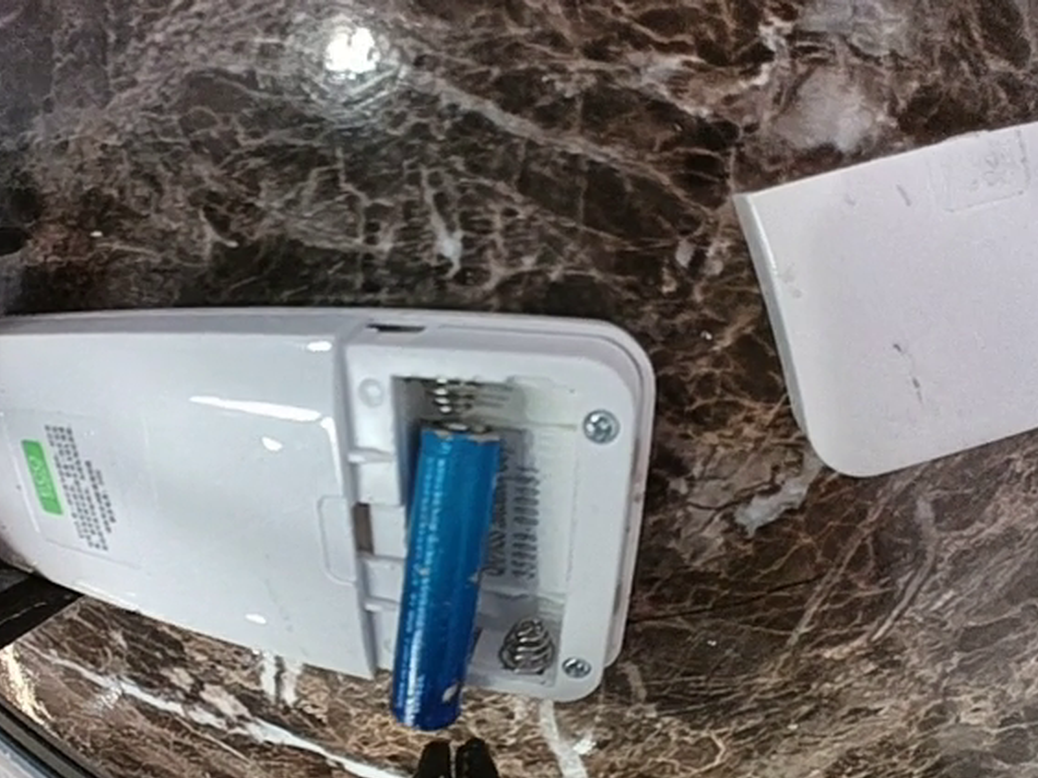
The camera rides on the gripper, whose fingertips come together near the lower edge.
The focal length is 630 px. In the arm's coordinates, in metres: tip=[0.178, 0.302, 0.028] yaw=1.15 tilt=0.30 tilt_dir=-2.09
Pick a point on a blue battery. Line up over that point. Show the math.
Blue battery: pixel (456, 471)
Going straight down, the gripper lands at: (483, 690)
Gap right in the image: about 0.001 m
Gap up in the image: about 0.052 m
Image right, in the arm's axes = (cos(yaw), sin(yaw)) = (cos(1.15), sin(1.15)) = (0.408, 0.913)
Image up, in the arm's axes = (-sin(yaw), cos(yaw)) = (-0.913, 0.408)
Move = gap right * image right + gap up * image up = 0.001 * (0.408, 0.913) + 0.052 * (-0.913, 0.408) = (-0.047, 0.022) m
New position = tip + move = (0.178, 0.302) + (-0.047, 0.022) = (0.131, 0.324) m
Length of the move = sqrt((-0.047)^2 + 0.022^2) = 0.052 m
Lined up before moving (within 0.02 m)? 0.052 >= 0.02, so no
